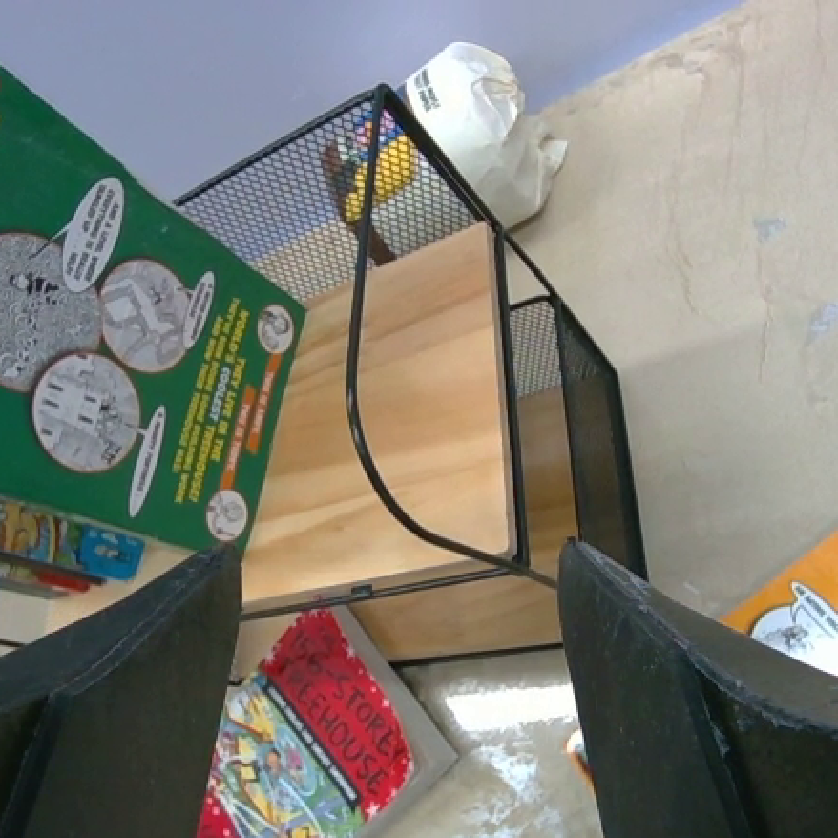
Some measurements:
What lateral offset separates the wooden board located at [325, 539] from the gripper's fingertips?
Left: 3.1 cm.
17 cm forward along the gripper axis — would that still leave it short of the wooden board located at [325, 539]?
No.
